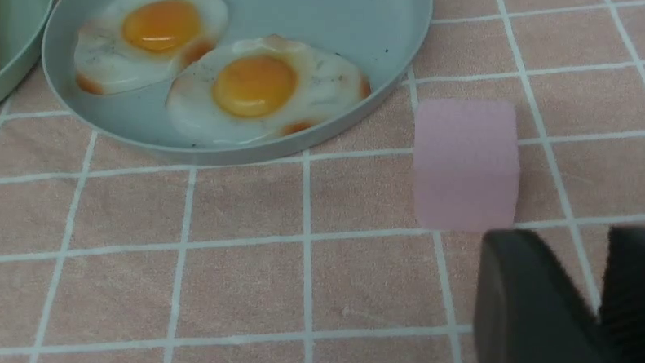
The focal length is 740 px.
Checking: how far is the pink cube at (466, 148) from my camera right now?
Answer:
10 in
